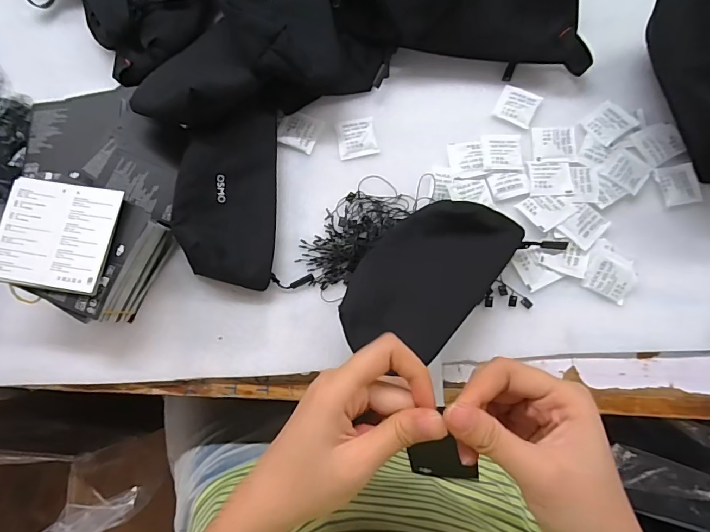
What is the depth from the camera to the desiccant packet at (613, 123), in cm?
41.2
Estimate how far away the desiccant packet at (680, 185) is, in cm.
40.0
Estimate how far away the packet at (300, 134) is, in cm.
43.6
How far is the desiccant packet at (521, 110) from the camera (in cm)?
42.7
